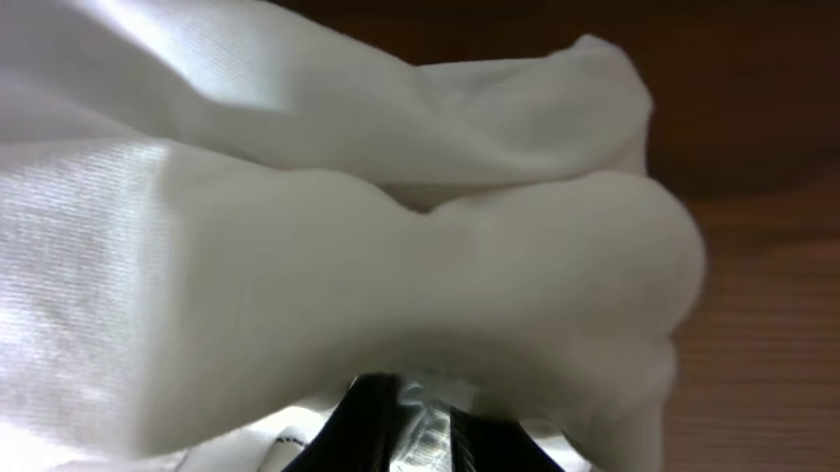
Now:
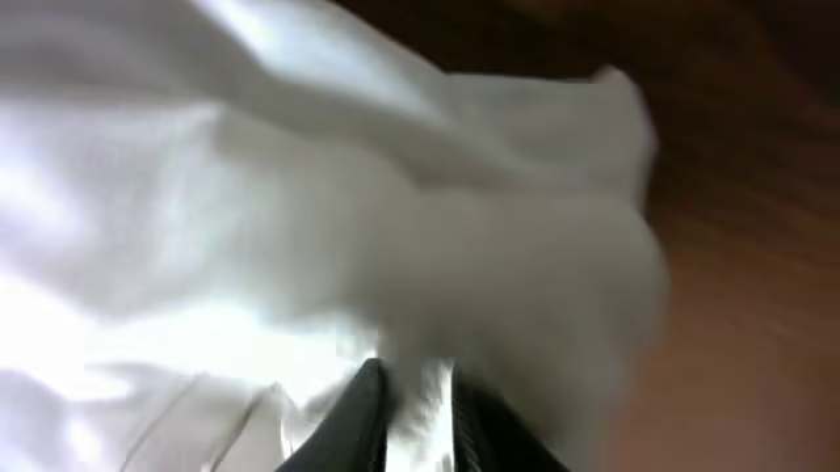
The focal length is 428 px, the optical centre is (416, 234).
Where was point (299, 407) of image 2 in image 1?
out of view
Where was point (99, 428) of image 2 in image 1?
out of view
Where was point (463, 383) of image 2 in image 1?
on the gripper
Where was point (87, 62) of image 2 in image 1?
out of view
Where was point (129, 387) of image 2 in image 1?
out of view
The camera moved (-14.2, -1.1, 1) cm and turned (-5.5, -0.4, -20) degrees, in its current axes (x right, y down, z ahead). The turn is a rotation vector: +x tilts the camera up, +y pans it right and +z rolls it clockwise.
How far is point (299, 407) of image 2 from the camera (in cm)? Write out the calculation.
Same point in image 1: out of view, so can't triangulate
Depth by eye ≈ 11.6 cm
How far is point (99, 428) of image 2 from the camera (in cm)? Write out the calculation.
Same point in image 1: out of view, so can't triangulate
Depth by eye ≈ 12.3 cm
